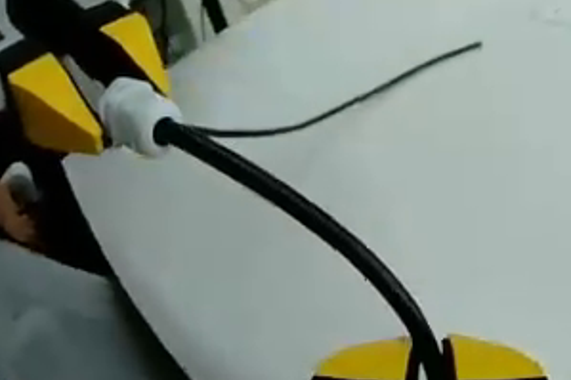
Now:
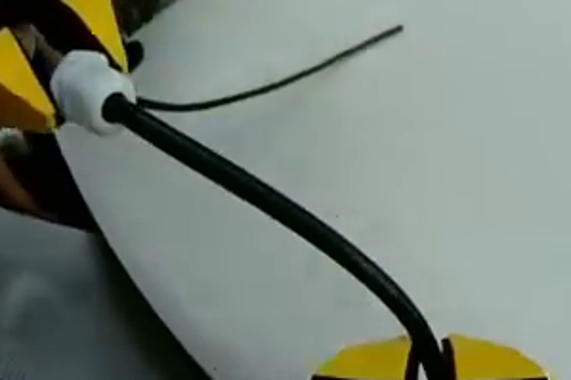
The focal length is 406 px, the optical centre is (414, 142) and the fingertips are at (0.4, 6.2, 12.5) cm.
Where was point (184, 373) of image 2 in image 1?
out of view
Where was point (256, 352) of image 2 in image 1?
out of view
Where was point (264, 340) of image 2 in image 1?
[273, 370]
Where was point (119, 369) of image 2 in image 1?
out of view
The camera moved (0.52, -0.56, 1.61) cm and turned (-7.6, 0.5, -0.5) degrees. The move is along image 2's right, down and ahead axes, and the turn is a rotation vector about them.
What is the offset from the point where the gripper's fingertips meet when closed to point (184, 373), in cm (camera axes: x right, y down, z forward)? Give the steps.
Match in image 1: out of view, so can't triangulate
Estimated depth ≈ 21.6 cm
Right of the camera ≈ -16.2 cm
Down from the camera ≈ 16.2 cm
Offset = (right, down, depth) − fingertips = (-16.2, 16.2, 21.6) − (0.4, 6.2, 12.5) = (-16.6, 10.0, 9.1) cm
Between the fingers? no
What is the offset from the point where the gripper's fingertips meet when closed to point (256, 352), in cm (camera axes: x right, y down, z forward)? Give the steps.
Match in image 1: out of view, so can't triangulate
Estimated depth ≈ 21.9 cm
Right of the camera ≈ -10.1 cm
Down from the camera ≈ 13.4 cm
Offset = (right, down, depth) − fingertips = (-10.1, 13.4, 21.9) − (0.4, 6.2, 12.5) = (-10.5, 7.2, 9.4) cm
Between the fingers? no
